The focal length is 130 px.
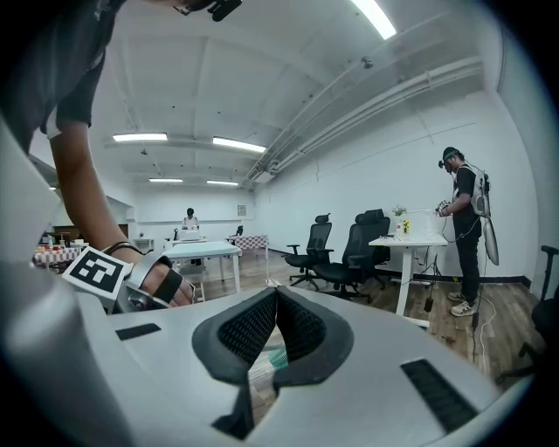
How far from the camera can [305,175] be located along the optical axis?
3.576 m

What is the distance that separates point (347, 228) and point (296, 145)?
269.3cm

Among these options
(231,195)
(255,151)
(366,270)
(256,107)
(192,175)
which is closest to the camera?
(366,270)

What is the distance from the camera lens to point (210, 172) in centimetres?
469.1

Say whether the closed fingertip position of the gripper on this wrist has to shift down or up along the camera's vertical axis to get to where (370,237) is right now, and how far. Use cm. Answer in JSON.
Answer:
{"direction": "down", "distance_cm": 12.3}

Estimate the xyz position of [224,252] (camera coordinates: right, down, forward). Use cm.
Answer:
(-58.5, 32.3, 132.9)

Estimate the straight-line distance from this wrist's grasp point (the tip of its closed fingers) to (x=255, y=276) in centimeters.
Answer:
265.6

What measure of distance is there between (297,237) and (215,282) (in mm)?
2555

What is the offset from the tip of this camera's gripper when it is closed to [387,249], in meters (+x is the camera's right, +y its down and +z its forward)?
(1.588, 0.336, 1.470)

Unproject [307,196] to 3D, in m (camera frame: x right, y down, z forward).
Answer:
(0.783, -0.713, 3.555)

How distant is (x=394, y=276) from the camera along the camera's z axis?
1648 millimetres

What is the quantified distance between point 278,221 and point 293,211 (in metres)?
0.927

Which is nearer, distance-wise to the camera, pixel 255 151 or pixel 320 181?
pixel 320 181

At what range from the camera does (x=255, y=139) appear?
11.344 ft

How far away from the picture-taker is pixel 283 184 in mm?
4477

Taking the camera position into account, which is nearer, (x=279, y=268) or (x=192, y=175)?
(x=279, y=268)

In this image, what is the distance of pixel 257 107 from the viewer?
2398 millimetres

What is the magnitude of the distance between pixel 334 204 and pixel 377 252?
1505 millimetres

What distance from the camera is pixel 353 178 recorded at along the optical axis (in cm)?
238.4

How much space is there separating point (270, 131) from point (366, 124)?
2.393 m

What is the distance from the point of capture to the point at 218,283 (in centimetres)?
218.6

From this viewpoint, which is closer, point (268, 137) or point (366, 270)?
point (366, 270)

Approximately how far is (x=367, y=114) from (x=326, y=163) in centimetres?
145.5

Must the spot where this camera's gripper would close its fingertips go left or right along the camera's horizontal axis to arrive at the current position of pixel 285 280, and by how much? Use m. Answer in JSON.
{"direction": "right", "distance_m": 0.121}

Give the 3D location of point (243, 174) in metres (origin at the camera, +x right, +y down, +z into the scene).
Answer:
(-1.533, -2.097, 5.392)

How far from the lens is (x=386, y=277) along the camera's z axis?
5.705 ft

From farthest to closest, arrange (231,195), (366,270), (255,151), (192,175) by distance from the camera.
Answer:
(231,195) > (192,175) > (255,151) > (366,270)
